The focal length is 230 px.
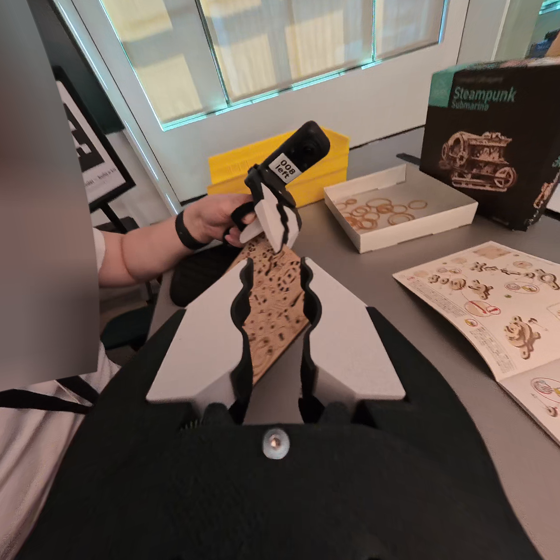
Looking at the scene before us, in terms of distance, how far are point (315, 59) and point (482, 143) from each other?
9.224ft

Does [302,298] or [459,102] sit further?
[459,102]

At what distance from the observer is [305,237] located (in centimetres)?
42.0

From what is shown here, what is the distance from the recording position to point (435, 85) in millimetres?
344

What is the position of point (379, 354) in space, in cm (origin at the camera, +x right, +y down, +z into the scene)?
(3.2, 2.4, 7.5)

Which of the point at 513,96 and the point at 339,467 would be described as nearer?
the point at 339,467

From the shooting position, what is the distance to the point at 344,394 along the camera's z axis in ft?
0.212

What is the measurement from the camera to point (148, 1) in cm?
186.3

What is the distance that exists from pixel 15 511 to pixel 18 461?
37mm

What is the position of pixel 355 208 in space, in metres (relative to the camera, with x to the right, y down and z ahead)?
(0.144, -0.137, 0.447)

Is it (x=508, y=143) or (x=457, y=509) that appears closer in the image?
(x=457, y=509)

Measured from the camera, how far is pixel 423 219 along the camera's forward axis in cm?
32.8

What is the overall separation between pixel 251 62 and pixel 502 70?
8.890ft

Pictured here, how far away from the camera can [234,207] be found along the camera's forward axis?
304 millimetres

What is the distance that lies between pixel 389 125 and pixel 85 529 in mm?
3500

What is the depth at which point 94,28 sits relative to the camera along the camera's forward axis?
185.2 cm

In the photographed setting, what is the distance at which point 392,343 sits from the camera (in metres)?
0.078

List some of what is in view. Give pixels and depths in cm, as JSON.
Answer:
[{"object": "instruction leaflet", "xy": [484, 303], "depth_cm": 23.4}, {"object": "white tray", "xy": [418, 230], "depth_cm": 33.9}, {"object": "yellow bin", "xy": [230, 169], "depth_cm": 59.7}, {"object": "dark kit box", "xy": [491, 145], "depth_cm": 30.1}, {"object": "wooden parts sheet", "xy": [274, 306], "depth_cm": 19.8}]
